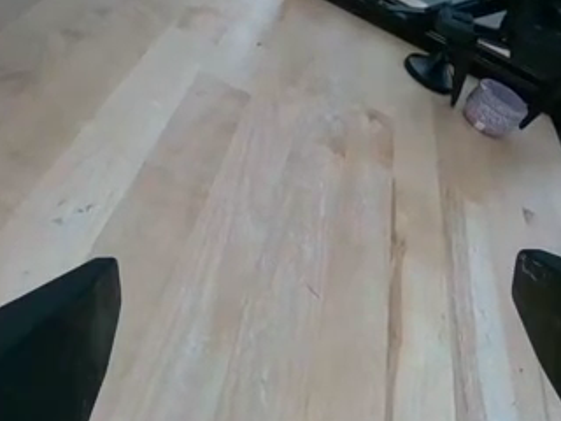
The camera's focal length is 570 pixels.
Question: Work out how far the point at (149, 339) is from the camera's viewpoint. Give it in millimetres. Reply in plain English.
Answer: The depth of the point at (149, 339) is 294 mm.

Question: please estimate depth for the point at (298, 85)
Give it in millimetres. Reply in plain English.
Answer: The point at (298, 85) lies at roughly 531 mm from the camera.

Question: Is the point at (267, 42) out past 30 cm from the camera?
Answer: Yes

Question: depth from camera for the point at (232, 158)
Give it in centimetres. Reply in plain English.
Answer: Measured from the camera, the point at (232, 158) is 41.9 cm away.

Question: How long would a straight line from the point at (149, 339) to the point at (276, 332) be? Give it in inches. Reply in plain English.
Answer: Going straight from the point at (149, 339) to the point at (276, 332) covers 3.0 in.

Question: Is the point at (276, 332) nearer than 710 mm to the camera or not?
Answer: Yes

